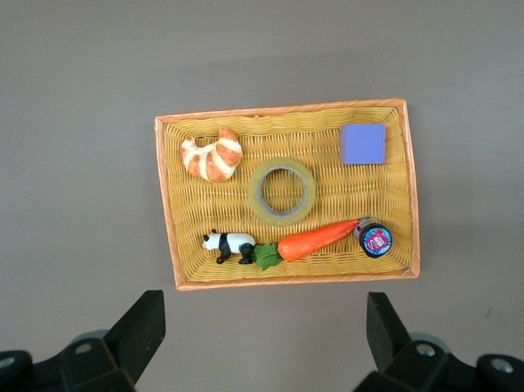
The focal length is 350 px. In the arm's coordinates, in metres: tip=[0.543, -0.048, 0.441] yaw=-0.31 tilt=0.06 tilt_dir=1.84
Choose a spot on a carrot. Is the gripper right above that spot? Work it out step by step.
Carrot: pixel (301, 244)
Where the gripper would land: (290, 208)
Error right in the image ~ 0.018 m
Error up in the image ~ -0.059 m
Image right, in the arm's axes = (cos(yaw), sin(yaw)) = (cos(-0.31), sin(-0.31)) = (0.952, -0.305)
Image up, in the arm's axes = (-sin(yaw), cos(yaw)) = (0.305, 0.952)
Move = error right * image right + error up * image up = 0.018 * (0.952, -0.305) + (-0.059) * (0.305, 0.952) = (-0.001, -0.062) m
New position = tip + move = (0.543, -0.048) + (-0.001, -0.062) = (0.542, -0.110) m
Length of the move = sqrt((-0.001)**2 + (-0.062)**2) = 0.062 m
Lined up (within 0.02 m)? 0.062 >= 0.02, so no
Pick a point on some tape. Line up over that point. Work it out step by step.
Tape: pixel (279, 219)
Where the gripper would land: (290, 208)
Error right in the image ~ -0.017 m
Error up in the image ~ -0.013 m
Image right, in the arm's axes = (cos(yaw), sin(yaw)) = (cos(-0.31), sin(-0.31)) = (0.952, -0.305)
Image up, in the arm's axes = (-sin(yaw), cos(yaw)) = (0.305, 0.952)
Move = error right * image right + error up * image up = -0.017 * (0.952, -0.305) + (-0.013) * (0.305, 0.952) = (-0.020, -0.007) m
New position = tip + move = (0.543, -0.048) + (-0.020, -0.007) = (0.523, -0.055) m
Length of the move = sqrt((-0.020)**2 + (-0.007)**2) = 0.021 m
Lined up before moving (within 0.02 m)? 0.021 >= 0.02, so no
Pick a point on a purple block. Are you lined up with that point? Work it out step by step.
Purple block: pixel (362, 140)
Where the gripper would land: (290, 208)
Error right in the image ~ 0.114 m
Error up in the image ~ 0.109 m
Image right, in the arm's axes = (cos(yaw), sin(yaw)) = (cos(-0.31), sin(-0.31)) = (0.952, -0.305)
Image up, in the arm's axes = (-sin(yaw), cos(yaw)) = (0.305, 0.952)
Move = error right * image right + error up * image up = 0.114 * (0.952, -0.305) + 0.109 * (0.305, 0.952) = (0.142, 0.069) m
New position = tip + move = (0.543, -0.048) + (0.142, 0.069) = (0.685, 0.021) m
Length of the move = sqrt(0.142**2 + 0.069**2) = 0.158 m
Lined up (within 0.02 m)? 0.158 >= 0.02, so no
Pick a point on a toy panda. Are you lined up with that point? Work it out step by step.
Toy panda: pixel (228, 243)
Where the gripper would land: (290, 208)
Error right in the image ~ -0.106 m
Error up in the image ~ -0.056 m
Image right, in the arm's axes = (cos(yaw), sin(yaw)) = (cos(-0.31), sin(-0.31)) = (0.952, -0.305)
Image up, in the arm's axes = (-sin(yaw), cos(yaw)) = (0.305, 0.952)
Move = error right * image right + error up * image up = -0.106 * (0.952, -0.305) + (-0.056) * (0.305, 0.952) = (-0.118, -0.021) m
New position = tip + move = (0.543, -0.048) + (-0.118, -0.021) = (0.425, -0.069) m
Length of the move = sqrt((-0.118)**2 + (-0.021)**2) = 0.120 m
Lined up (within 0.02 m)? 0.120 >= 0.02, so no
